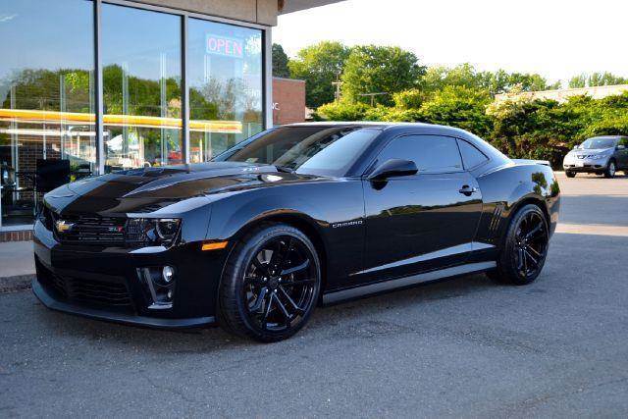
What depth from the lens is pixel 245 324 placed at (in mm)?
4254

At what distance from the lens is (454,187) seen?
5770 mm

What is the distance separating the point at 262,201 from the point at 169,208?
60 centimetres

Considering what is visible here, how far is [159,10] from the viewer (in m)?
10.9

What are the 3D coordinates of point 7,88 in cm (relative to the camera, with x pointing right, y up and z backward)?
(-433, 170, -964)

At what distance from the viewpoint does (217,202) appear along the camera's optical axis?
13.8 ft

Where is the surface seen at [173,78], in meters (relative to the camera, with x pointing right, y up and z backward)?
(-2.34, 2.17, -11.34)

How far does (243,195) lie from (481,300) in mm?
2561

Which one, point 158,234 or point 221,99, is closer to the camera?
point 158,234

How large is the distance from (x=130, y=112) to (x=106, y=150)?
0.81m

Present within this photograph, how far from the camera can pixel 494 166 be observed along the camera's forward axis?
6344 mm

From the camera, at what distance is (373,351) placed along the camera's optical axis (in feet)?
14.1

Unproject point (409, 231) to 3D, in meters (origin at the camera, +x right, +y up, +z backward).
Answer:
(0.74, -0.17, -5.30)

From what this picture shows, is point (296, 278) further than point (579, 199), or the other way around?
point (579, 199)

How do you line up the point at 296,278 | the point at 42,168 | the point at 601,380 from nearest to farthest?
1. the point at 601,380
2. the point at 296,278
3. the point at 42,168

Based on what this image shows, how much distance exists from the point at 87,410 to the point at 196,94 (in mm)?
8931

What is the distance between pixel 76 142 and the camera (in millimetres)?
10219

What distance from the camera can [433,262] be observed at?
5.55 meters

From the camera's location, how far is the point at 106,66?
10367 millimetres

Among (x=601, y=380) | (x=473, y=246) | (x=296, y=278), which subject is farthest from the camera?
(x=473, y=246)

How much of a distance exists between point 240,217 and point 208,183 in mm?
426

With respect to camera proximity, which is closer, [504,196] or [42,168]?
[504,196]

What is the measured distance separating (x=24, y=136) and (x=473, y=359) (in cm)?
790
